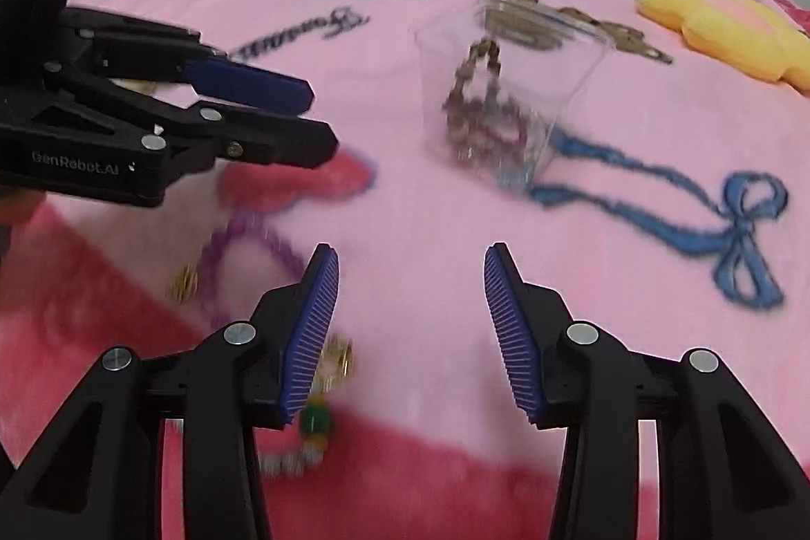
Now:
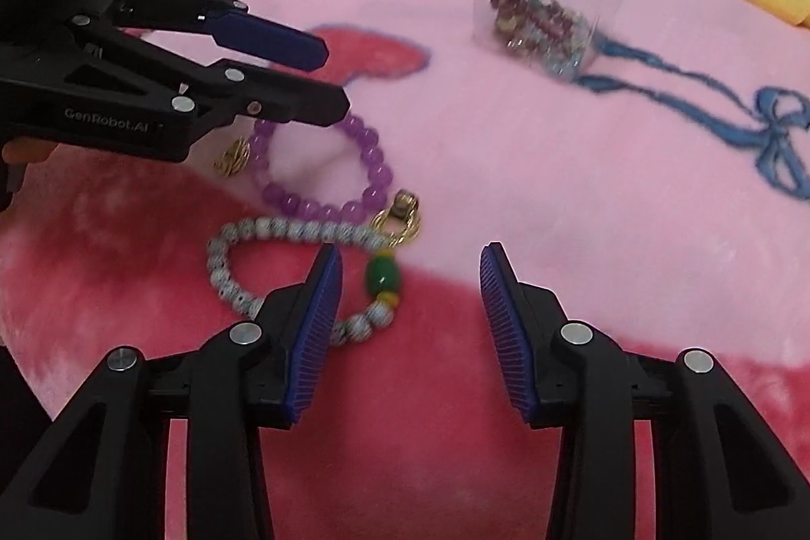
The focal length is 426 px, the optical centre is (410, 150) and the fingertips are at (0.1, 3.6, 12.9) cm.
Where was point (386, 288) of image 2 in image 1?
[317, 431]
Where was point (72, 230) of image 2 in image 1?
[44, 339]
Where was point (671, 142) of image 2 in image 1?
[622, 263]
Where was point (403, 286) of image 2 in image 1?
[334, 431]
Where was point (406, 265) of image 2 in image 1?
[337, 410]
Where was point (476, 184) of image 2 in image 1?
[413, 325]
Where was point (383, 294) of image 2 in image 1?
[314, 436]
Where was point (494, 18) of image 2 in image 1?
[445, 125]
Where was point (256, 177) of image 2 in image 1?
[204, 306]
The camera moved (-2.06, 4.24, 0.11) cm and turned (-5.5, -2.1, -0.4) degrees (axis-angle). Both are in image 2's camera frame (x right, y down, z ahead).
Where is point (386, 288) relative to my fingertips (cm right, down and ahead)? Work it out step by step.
Same point in image 1: (317, 431)
Lens distortion: too large to triangulate
Depth ≈ 13.3 cm
Right of the camera ≈ -0.8 cm
Down from the camera ≈ 4.5 cm
Offset = (right, down, depth) − fingertips = (-0.8, 4.5, 13.3) − (0.1, 3.6, 12.9) = (-0.9, 0.9, 0.4) cm
Between the fingers? yes
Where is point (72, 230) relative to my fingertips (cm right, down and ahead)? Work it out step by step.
Same point in image 1: (44, 339)
Lens distortion: too large to triangulate
Depth ≈ 15.0 cm
Right of the camera ≈ -15.8 cm
Down from the camera ≈ 3.7 cm
Offset = (right, down, depth) − fingertips = (-15.8, 3.7, 15.0) − (0.1, 3.6, 12.9) = (-15.9, 0.1, 2.1) cm
Between the fingers? no
